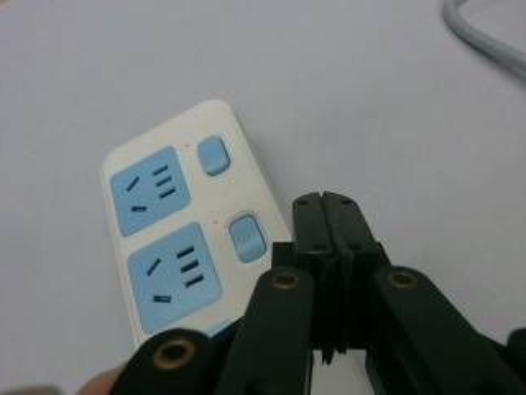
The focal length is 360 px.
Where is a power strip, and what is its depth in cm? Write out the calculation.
Pixel: (196, 221)
Edge pixels: (119, 262), (269, 187)
Size in pixels = √((269 - 119)² + (262 - 187)²) = 168 px
Physical size ≈ 7.0 cm
Depth = focal length × physical size / size in pixels = 360 × 7.0 / 168 = 15.0 cm
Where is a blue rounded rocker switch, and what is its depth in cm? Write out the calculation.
Pixel: (245, 232)
Edge pixels: (239, 220), (256, 259)
Size in pixels = √((256 - 239)² + (259 - 220)²) = 43 px
Physical size ≈ 1.7 cm
Depth = focal length × physical size / size in pixels = 360 × 1.7 / 43 = 14.2 cm
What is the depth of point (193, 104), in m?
0.21
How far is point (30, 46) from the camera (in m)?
0.27
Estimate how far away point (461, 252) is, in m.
0.15
